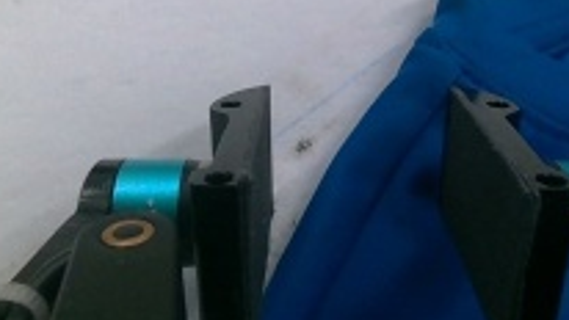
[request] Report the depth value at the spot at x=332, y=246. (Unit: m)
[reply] 0.107 meters
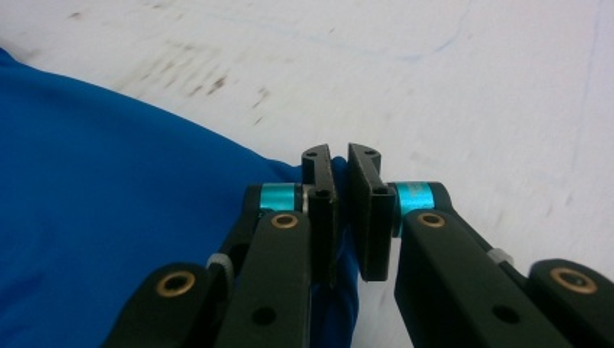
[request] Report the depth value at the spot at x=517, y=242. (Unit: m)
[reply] 0.124 meters
